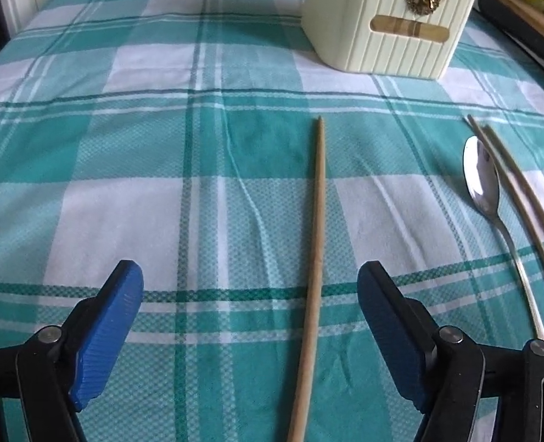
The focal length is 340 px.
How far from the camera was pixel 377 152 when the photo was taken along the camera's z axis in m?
0.245

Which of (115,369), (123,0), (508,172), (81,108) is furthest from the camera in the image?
(123,0)

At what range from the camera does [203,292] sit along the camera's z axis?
16.9 centimetres

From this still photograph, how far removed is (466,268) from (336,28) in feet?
0.775

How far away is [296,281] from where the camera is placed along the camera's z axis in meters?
0.181

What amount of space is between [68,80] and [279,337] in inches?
11.08

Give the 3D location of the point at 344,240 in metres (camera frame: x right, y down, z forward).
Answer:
(0.043, 0.012, 0.199)

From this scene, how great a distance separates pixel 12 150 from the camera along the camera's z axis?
201mm

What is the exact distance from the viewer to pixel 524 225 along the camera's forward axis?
225 mm

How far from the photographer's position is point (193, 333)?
0.157m

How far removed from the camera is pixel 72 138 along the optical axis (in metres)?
0.216

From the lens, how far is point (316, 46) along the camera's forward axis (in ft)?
1.044

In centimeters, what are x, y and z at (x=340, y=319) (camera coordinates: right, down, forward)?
(3.6, 5.2, 17.2)

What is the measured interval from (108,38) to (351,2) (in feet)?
0.855

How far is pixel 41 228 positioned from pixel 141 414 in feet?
0.409

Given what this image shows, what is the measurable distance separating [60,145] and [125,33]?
182 mm

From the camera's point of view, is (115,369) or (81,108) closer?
(115,369)

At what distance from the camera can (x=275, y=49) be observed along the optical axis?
1.035 feet

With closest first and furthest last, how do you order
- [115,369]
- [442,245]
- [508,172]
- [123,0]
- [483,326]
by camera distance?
[115,369] → [483,326] → [442,245] → [508,172] → [123,0]

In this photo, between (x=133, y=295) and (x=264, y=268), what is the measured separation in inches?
3.50

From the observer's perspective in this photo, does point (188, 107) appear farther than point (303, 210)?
Yes

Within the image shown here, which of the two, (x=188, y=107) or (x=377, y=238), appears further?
(x=188, y=107)

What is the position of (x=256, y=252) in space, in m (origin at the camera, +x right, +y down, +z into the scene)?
(-0.009, 0.018, 0.188)
